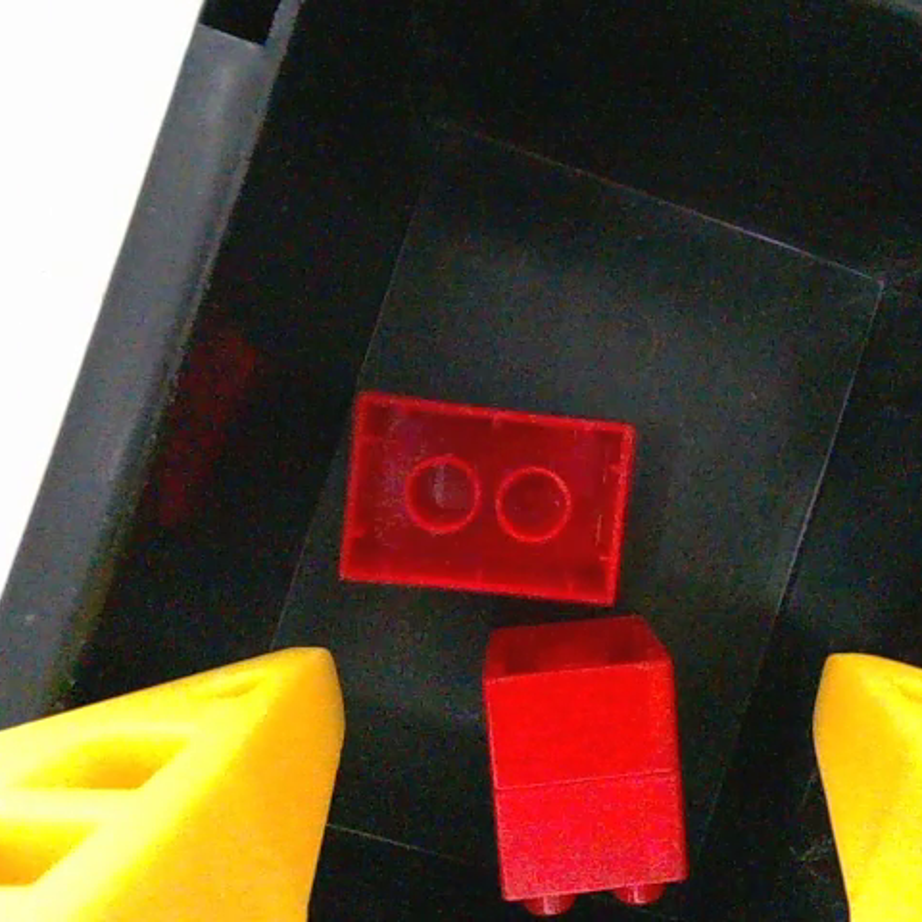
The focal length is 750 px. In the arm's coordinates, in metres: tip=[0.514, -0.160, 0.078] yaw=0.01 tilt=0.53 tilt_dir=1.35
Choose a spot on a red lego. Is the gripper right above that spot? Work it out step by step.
Red lego: pixel (584, 757)
Spot straight below the gripper: (545, 610)
Offset right in the picture: about 0.005 m
Offset up in the picture: about -0.020 m
Picture right, in the arm's axes = (cos(yaw), sin(yaw)) = (cos(0.01), sin(0.01)) = (1.000, 0.010)
Picture up, in the arm's axes = (-sin(yaw), cos(yaw)) = (-0.010, 1.000)
Move = offset right * picture right + offset up * picture up = 0.005 * (1.000, 0.010) + (-0.020) * (-0.010, 1.000) = (0.005, -0.020) m
Goal = tip + move = (0.514, -0.160) + (0.005, -0.020) = (0.519, -0.180) m
Length of the move = sqrt(0.005^2 + (-0.020)^2) = 0.021 m
Lined up (within 0.02 m)? 0.021 >= 0.02, so no
